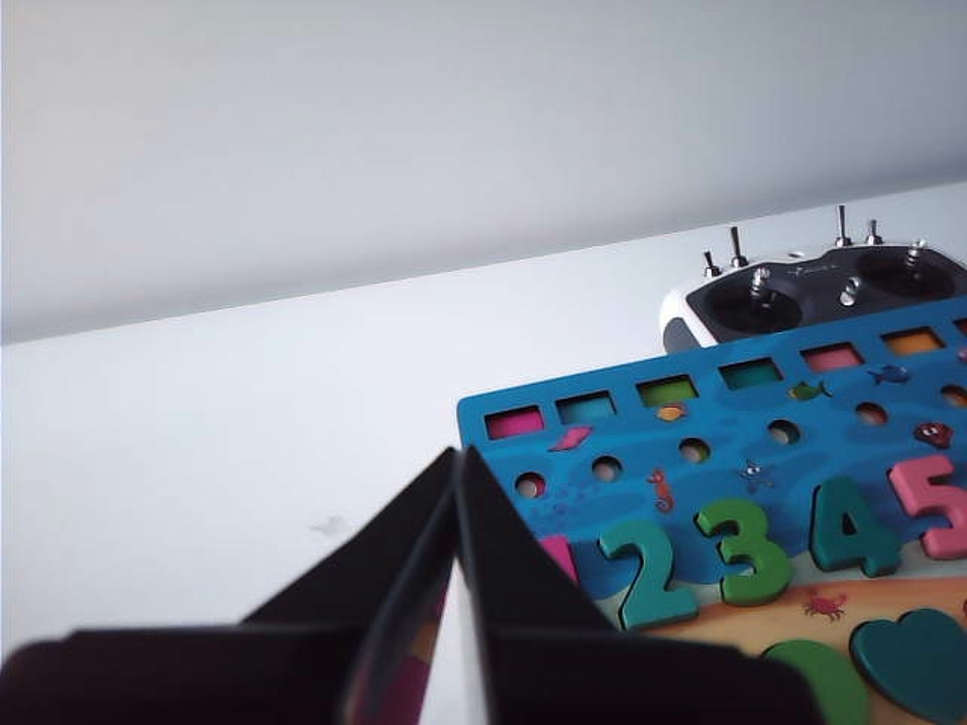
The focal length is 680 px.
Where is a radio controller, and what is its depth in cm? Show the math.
Pixel: (816, 292)
Opposite edges: (667, 297), (926, 245)
Size in the image = sqrt((926 - 667)**2 + (297 - 245)**2) = 264 px
Physical size ~ 15.5 cm
Depth = focal length * physical size / size in the image = 680 * 15.5 / 264 = 39.9 cm
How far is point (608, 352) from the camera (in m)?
0.45
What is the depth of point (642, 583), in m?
0.25
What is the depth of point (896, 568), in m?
0.25
